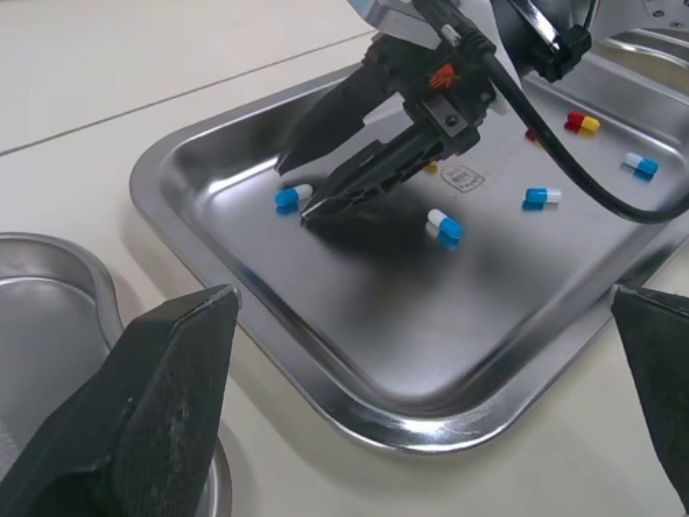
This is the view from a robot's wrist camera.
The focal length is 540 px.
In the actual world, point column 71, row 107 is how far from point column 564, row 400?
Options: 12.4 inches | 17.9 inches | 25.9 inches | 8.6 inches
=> 12.4 inches
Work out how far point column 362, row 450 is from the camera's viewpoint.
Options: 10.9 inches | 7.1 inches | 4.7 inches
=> 7.1 inches
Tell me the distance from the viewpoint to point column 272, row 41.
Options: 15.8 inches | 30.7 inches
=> 15.8 inches
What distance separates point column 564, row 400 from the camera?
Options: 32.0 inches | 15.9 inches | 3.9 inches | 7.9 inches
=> 7.9 inches
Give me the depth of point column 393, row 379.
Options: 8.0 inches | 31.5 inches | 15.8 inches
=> 8.0 inches
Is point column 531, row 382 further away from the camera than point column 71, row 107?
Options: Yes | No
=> No
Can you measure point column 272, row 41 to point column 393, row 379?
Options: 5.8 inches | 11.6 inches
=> 11.6 inches
